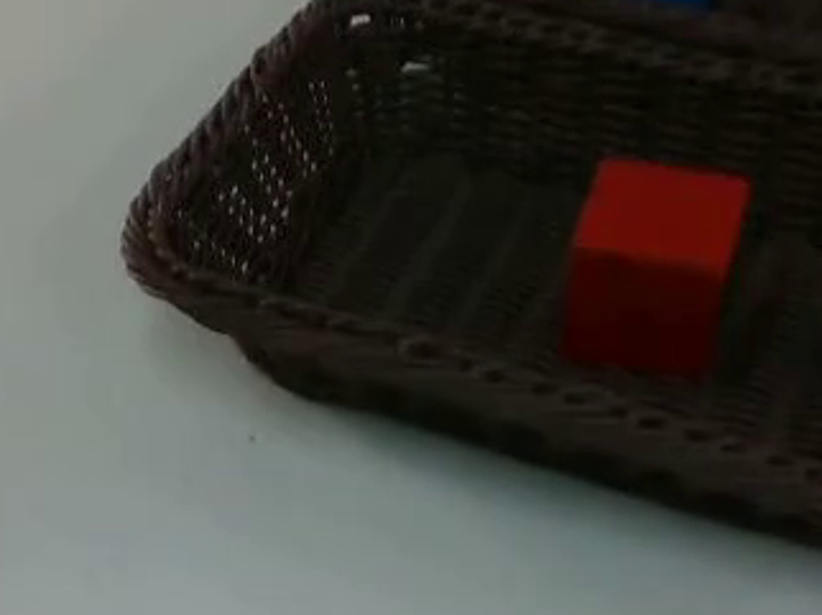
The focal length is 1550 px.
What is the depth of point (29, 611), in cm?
48.6
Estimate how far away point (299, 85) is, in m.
0.578
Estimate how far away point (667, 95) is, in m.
0.562
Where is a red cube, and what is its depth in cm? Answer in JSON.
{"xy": [657, 233], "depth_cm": 49.5}
